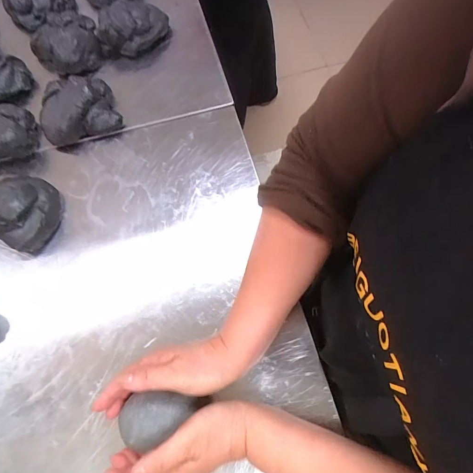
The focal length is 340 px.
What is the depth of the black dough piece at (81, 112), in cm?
46.8
